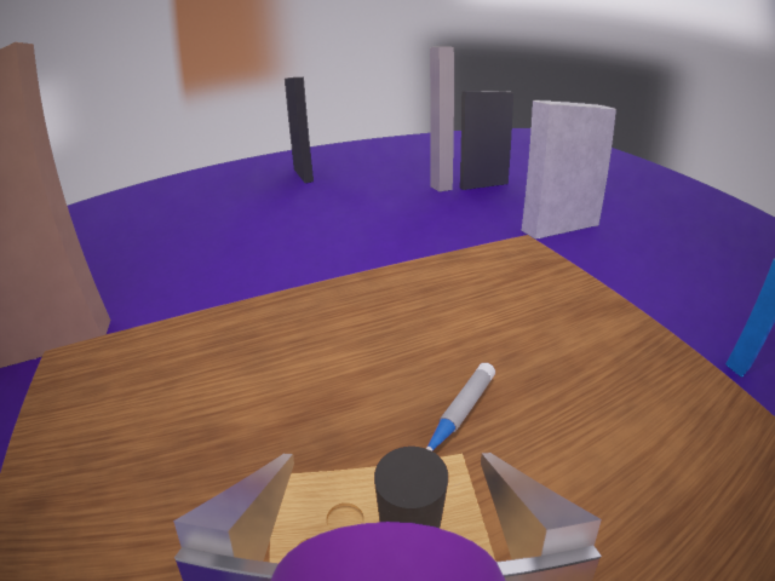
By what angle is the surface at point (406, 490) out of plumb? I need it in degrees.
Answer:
90 degrees.
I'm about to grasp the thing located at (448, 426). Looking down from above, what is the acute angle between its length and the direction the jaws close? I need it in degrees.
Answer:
54 degrees.
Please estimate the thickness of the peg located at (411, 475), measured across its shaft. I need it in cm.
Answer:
4 centimeters.
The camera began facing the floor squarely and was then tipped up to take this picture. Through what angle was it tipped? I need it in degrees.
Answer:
58 degrees.
